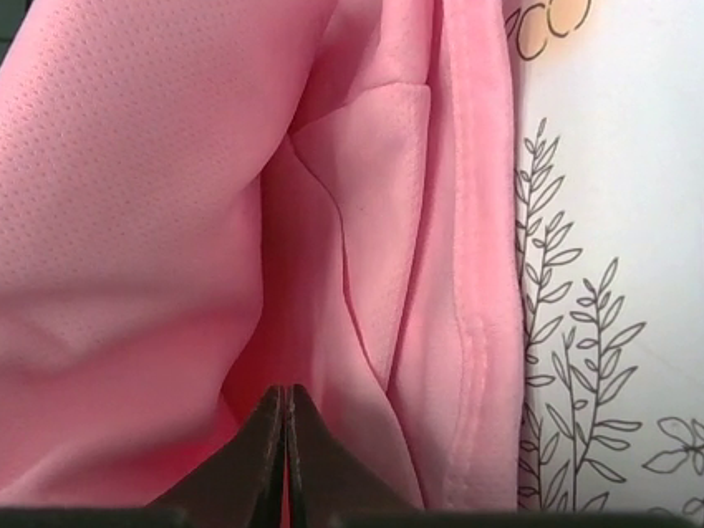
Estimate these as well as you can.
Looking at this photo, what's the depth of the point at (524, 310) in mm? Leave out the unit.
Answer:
110
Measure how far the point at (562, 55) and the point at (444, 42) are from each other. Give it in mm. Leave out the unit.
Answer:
27
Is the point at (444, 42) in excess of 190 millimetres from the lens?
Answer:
nope
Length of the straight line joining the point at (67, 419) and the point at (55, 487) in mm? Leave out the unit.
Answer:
13
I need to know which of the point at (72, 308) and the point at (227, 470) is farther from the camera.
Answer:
point at (72, 308)
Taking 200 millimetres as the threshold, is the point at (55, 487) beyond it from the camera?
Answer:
nope
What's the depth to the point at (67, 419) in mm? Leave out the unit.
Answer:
116
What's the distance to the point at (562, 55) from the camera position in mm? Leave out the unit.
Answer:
106
